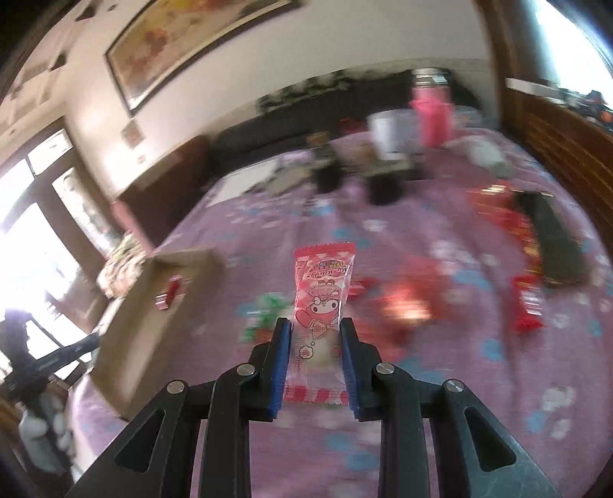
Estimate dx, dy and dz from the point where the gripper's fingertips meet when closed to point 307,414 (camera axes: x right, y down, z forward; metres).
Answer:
(-0.006, 0.095, 0.048)

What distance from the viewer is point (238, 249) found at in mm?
393

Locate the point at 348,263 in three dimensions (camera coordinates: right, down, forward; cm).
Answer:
(2.1, 0.0, 13.5)

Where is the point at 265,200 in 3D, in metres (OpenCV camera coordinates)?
(-0.103, -0.140, 0.503)

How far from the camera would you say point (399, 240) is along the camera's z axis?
0.922 ft

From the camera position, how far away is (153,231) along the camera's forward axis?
4.119ft

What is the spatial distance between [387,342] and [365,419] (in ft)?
0.48

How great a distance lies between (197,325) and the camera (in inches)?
11.80

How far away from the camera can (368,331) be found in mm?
215

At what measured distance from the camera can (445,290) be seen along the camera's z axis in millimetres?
212

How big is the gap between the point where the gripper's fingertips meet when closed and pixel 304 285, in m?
0.03

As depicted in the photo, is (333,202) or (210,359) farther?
(333,202)

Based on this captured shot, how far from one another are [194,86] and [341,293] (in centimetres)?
215.7

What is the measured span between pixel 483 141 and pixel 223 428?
1.524 ft

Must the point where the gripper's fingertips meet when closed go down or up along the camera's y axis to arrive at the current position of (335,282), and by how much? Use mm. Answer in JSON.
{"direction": "up", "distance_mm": 26}

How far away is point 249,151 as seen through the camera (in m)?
1.50

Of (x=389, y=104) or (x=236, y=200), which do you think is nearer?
(x=236, y=200)

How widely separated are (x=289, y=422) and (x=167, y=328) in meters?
0.20

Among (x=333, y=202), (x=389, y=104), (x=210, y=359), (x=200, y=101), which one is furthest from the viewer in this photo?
(x=200, y=101)

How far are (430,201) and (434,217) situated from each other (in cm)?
3.7

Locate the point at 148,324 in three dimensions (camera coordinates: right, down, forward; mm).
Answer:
(-291, 107, 336)

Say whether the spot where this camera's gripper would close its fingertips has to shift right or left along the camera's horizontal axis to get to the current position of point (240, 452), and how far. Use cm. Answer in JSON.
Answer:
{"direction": "left", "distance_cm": 1.9}

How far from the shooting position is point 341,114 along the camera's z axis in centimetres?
122.9

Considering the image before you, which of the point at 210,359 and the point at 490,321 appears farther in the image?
the point at 210,359

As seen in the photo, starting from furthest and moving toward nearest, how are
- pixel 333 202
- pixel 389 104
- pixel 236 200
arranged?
1. pixel 389 104
2. pixel 236 200
3. pixel 333 202

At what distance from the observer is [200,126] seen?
1.63 m

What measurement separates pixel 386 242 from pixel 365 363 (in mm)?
227
